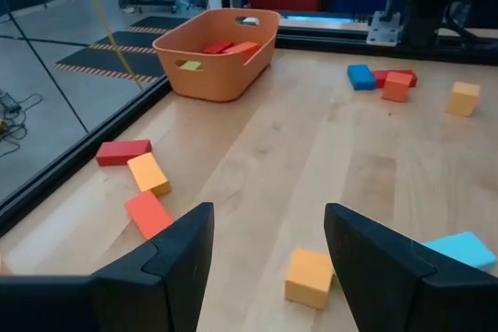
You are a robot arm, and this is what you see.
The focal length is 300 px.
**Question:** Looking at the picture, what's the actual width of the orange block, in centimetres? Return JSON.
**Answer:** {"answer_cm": 3.1}

